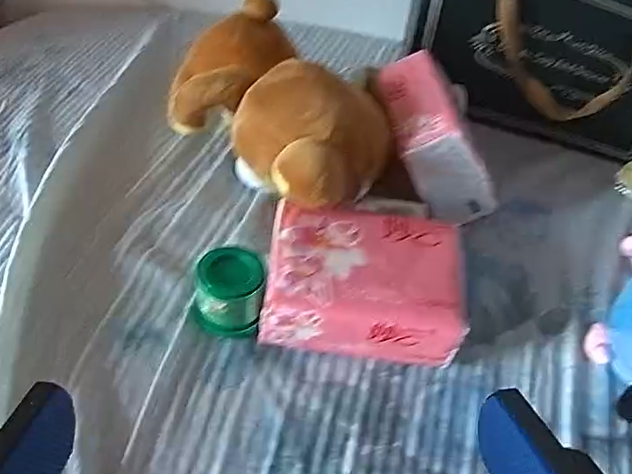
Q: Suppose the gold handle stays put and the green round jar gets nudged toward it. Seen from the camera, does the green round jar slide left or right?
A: Right
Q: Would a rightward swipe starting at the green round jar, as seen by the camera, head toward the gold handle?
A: Yes
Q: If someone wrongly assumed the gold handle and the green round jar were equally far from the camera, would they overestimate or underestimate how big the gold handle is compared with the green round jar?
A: Underestimate
